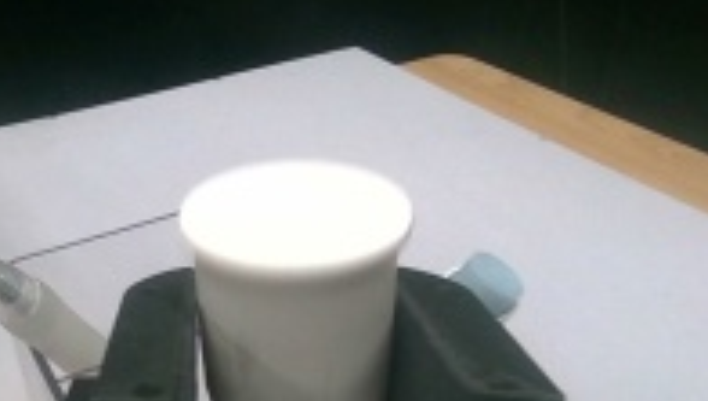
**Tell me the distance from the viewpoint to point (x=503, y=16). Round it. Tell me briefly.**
Maybe 140 centimeters.

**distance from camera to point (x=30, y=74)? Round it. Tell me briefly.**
Roughly 79 centimeters.

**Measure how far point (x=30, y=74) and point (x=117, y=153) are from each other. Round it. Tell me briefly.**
Looks like 39 centimeters.

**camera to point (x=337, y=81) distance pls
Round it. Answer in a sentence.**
The camera is 59 centimeters from point (x=337, y=81).

